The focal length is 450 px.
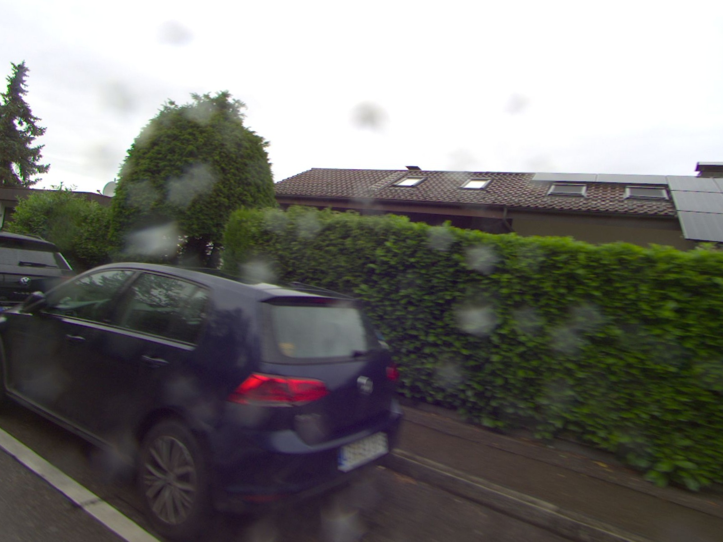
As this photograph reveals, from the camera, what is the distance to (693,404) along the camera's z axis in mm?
3834

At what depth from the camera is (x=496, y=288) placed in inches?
185

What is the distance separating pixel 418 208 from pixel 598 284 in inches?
376

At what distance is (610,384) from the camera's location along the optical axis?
417 cm

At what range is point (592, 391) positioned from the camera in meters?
4.22

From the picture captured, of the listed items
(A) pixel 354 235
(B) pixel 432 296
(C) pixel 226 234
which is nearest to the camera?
(B) pixel 432 296

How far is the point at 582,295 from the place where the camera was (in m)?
4.30

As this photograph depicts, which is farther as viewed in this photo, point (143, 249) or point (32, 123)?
point (32, 123)

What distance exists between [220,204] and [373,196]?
688cm

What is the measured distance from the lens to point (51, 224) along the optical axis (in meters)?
10.7

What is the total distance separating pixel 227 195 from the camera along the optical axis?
28.1 ft

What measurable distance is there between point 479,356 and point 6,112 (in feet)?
72.7

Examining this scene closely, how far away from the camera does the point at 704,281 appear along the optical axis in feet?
12.8

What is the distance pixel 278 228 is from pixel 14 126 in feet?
60.7

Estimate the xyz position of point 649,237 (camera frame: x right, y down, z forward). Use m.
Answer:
(7.53, -0.83, 11.67)

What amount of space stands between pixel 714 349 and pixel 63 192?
13812 millimetres

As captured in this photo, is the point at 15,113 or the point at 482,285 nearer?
the point at 482,285

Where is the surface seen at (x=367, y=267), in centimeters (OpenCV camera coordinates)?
(7, -4, 566)

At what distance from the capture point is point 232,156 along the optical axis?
866cm

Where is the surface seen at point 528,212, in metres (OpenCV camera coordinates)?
(4.55, -1.53, 12.15)

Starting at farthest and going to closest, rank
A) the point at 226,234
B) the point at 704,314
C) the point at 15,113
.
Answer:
the point at 15,113, the point at 226,234, the point at 704,314

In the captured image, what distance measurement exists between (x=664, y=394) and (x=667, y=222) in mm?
8475

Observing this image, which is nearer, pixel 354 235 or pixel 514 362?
pixel 514 362
